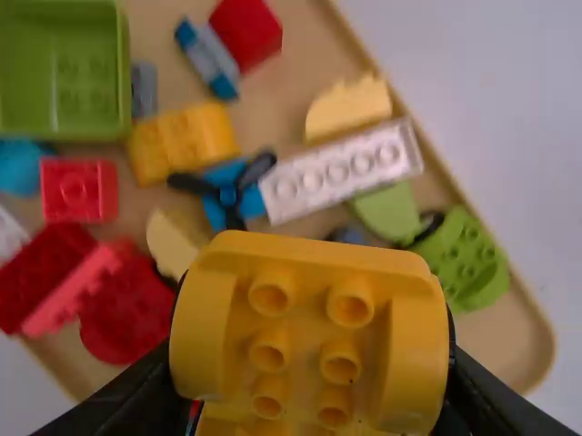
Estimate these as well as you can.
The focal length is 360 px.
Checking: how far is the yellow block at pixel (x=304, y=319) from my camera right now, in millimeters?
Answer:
72 mm from the camera.
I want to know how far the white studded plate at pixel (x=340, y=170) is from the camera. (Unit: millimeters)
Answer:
206 mm or so.
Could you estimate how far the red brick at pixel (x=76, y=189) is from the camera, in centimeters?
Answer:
Roughly 19.1 cm.
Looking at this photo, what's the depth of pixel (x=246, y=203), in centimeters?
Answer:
Roughly 20.4 cm from the viewpoint.
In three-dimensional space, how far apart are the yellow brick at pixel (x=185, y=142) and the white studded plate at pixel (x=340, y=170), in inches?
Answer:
Somewhere around 3.5 in.
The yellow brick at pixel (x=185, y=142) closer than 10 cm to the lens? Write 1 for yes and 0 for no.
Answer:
0
